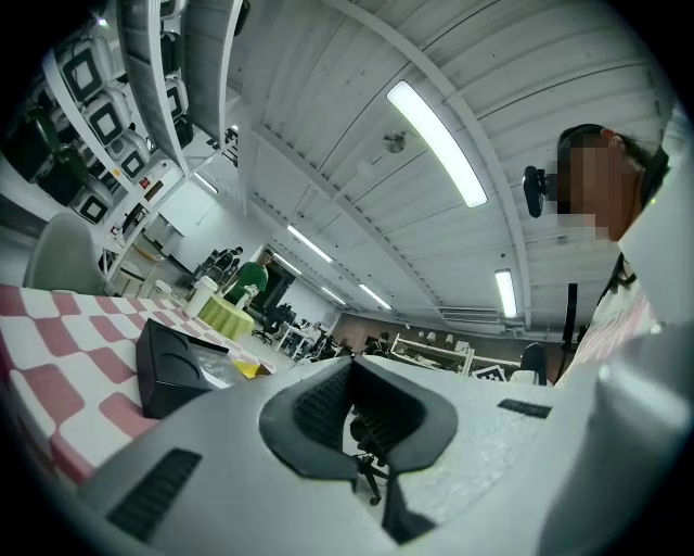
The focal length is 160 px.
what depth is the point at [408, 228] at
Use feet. 7.9
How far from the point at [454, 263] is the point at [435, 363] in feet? 7.8
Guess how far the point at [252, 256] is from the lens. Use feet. 13.4
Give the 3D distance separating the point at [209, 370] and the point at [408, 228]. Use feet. 8.7
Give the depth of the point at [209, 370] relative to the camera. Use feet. 0.9
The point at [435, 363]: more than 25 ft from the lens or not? No
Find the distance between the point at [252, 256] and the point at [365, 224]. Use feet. 10.7
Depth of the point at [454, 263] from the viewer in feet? 8.1
